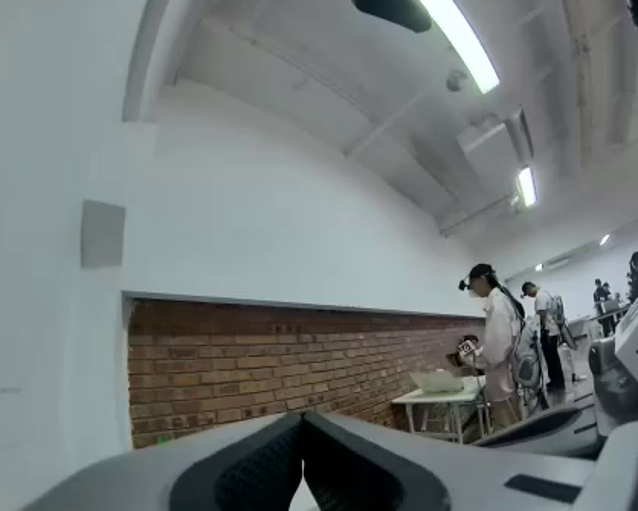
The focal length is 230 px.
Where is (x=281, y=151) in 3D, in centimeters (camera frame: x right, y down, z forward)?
(-28.3, -82.9, 179.1)

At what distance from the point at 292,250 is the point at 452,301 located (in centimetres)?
254.0

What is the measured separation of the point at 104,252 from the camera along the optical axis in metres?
0.624

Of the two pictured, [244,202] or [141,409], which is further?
[244,202]

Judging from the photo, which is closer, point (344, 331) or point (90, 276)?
point (90, 276)

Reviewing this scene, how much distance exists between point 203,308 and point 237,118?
148.5 cm

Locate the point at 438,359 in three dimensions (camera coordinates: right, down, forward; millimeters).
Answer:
(1345, 1090, 2229)

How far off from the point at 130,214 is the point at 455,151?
349.7 cm

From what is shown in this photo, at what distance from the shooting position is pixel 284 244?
131.5 centimetres

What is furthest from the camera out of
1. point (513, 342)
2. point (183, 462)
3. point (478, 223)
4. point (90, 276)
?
point (478, 223)

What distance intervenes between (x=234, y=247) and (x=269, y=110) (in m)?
1.629

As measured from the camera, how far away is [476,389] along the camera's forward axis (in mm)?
1292

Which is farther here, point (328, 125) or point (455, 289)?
point (455, 289)

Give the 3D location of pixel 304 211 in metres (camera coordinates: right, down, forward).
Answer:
(-0.097, -0.304, 1.590)

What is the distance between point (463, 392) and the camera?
4.237 ft

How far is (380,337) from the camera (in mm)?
1729

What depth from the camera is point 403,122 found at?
96.19 inches

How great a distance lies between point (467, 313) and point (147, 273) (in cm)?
388.7

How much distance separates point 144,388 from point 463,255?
5302 millimetres

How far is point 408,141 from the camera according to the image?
2.653m

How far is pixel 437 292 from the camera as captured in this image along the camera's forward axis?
2.569 metres

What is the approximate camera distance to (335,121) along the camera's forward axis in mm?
2281

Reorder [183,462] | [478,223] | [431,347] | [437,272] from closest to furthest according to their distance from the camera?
[183,462] → [431,347] → [437,272] → [478,223]
